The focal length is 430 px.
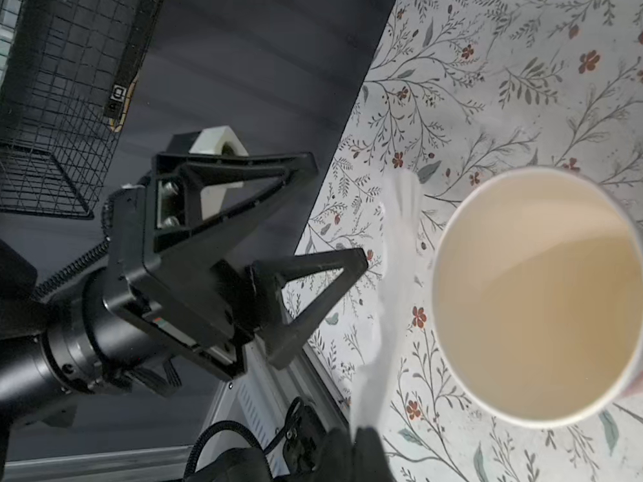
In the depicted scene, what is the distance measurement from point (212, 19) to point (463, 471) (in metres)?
0.501

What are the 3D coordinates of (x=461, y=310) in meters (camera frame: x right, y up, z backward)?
(0.062, -0.028, -0.190)

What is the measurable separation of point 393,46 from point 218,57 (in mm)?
214

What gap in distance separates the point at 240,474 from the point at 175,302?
0.919 ft

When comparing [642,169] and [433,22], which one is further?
[433,22]

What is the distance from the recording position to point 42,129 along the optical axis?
47.9 cm

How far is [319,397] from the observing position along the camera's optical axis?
52.3 cm

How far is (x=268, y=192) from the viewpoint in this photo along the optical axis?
193 mm

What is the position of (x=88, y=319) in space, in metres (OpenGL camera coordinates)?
(-0.103, -0.032, -0.207)

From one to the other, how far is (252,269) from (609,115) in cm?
27.4

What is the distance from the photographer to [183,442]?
2.452 ft

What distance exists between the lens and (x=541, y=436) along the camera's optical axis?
0.308 m

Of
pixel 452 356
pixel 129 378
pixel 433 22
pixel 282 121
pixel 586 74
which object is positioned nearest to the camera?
pixel 452 356

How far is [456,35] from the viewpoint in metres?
0.437

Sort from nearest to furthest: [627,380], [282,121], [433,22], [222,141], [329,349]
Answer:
[627,380] → [222,141] → [433,22] → [329,349] → [282,121]

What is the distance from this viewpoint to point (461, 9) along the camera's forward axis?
0.436m

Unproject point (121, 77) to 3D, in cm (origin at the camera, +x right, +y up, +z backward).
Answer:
(-16.3, 12.6, -36.5)

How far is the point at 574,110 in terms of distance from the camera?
320 millimetres

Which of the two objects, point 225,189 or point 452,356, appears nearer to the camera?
point 452,356

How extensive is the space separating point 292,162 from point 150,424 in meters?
0.631

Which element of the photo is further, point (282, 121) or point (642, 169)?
point (282, 121)

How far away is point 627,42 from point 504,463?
0.307 meters

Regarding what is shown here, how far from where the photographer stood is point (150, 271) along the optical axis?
17.2cm
